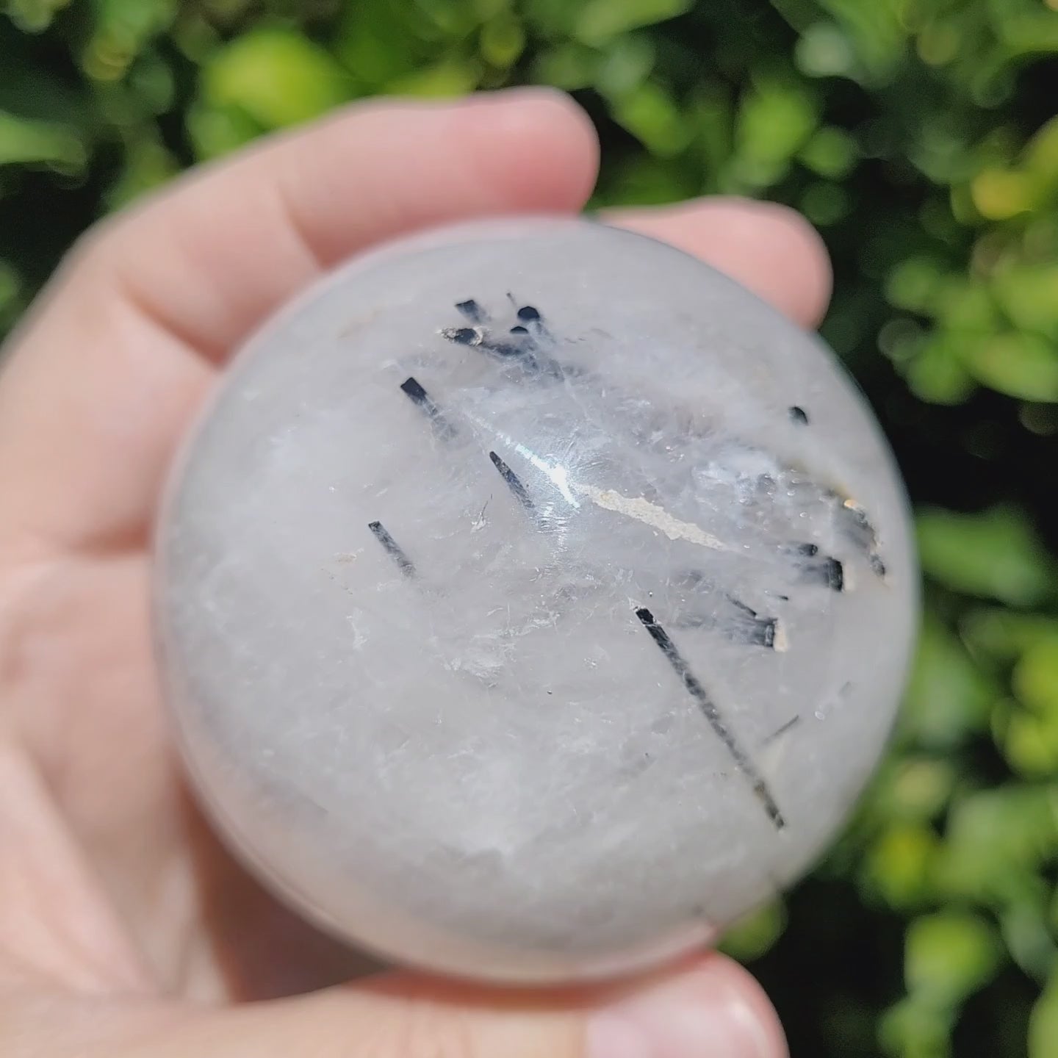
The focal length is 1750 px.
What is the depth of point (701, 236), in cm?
19.9
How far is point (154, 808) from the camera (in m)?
0.196
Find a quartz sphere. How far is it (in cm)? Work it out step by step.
Location: (530, 599)
Edges: (334, 932), (721, 276)
Span in the image = √((721 - 334)² + (932 - 276)²) = 762 px
Real span ≈ 6.7 cm
Depth = focal length · real span / span in the image = 1750 · 6.7 / 762 = 15.4 cm
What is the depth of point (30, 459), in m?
0.194
